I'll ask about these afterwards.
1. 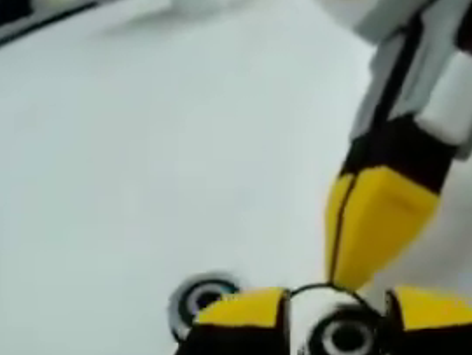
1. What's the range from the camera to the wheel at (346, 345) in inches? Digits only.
5
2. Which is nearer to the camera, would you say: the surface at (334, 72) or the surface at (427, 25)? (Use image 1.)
surface at (427, 25)
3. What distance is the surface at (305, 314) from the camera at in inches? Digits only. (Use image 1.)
7
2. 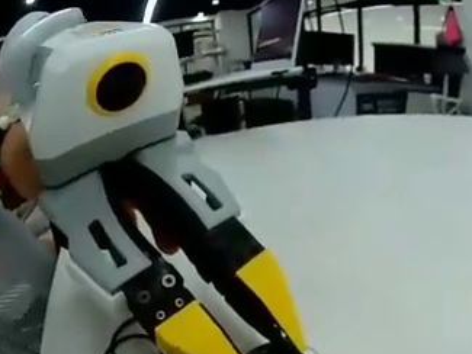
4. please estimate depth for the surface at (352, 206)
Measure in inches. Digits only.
11
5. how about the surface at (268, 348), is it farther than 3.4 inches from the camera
Yes.
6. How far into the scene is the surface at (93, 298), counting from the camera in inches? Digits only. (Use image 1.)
8
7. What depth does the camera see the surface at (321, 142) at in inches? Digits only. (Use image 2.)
19
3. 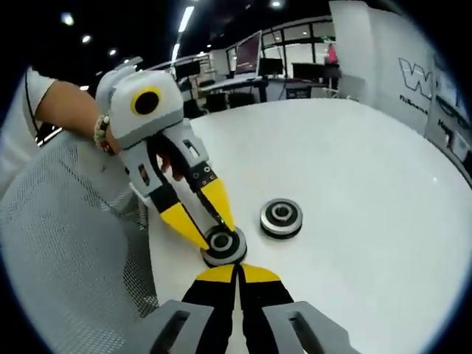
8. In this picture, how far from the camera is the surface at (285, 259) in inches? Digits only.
5
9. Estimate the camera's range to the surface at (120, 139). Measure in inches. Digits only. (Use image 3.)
4
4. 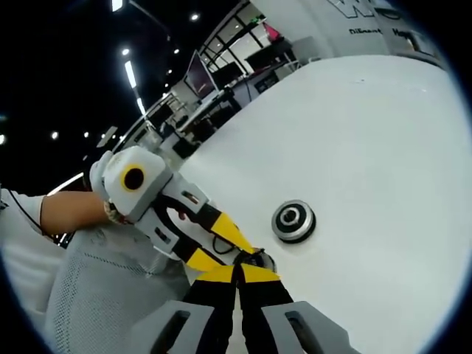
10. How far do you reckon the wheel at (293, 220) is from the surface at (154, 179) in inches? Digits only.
6
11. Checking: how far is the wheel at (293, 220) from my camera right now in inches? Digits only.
5
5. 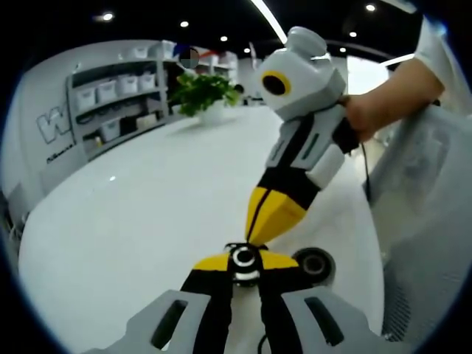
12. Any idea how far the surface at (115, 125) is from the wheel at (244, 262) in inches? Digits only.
94
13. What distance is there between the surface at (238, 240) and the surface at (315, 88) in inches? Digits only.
6
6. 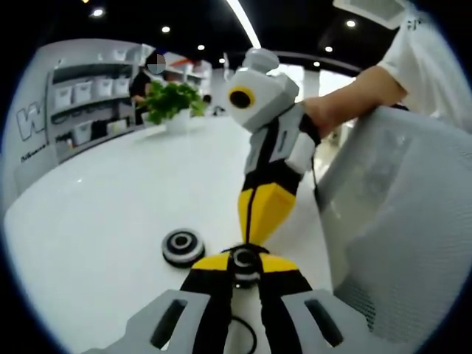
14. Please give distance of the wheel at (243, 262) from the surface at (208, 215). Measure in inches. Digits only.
4
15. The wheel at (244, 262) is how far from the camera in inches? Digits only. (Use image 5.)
5
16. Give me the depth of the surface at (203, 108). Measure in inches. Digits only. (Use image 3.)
130
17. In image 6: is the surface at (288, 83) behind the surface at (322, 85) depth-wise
No.
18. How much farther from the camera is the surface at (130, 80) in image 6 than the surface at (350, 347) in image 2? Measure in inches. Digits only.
54
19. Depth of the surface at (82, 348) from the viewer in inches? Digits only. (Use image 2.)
6
